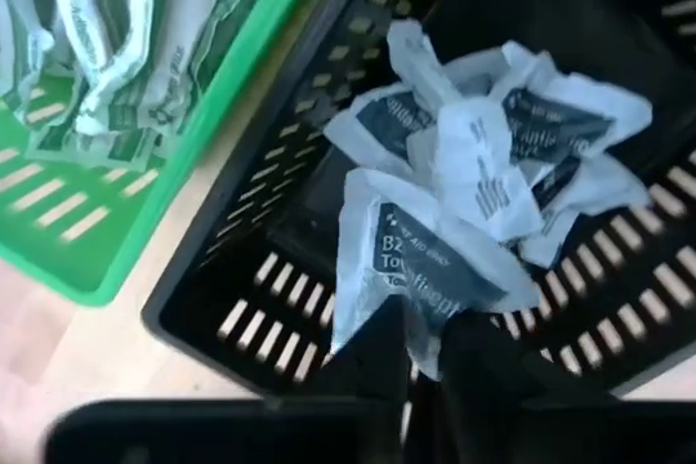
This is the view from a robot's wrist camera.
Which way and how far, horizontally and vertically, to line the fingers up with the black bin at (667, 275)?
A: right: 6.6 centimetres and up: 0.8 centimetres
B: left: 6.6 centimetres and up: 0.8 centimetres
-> A
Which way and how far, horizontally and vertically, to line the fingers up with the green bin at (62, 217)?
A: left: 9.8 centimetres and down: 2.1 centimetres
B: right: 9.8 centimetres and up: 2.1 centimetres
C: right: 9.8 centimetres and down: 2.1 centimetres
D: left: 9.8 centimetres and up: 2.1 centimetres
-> D
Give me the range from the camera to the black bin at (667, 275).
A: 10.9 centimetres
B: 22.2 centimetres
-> A
